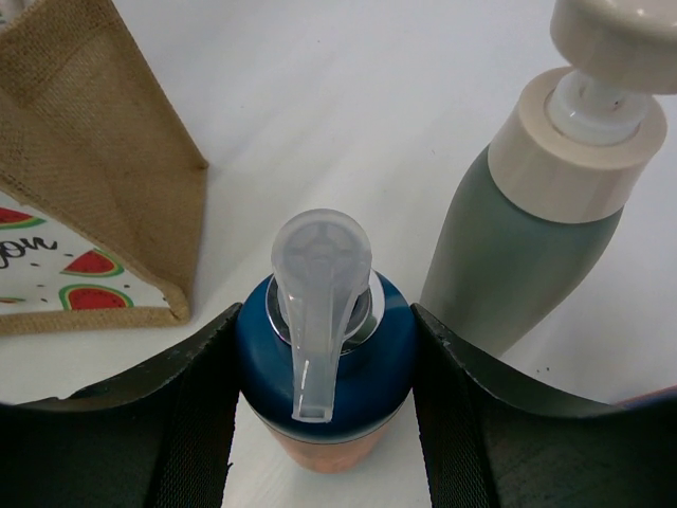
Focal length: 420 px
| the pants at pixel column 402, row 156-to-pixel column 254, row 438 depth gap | Pants not visible |
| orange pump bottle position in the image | column 323, row 365 |
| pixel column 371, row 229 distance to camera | 0.297 m |
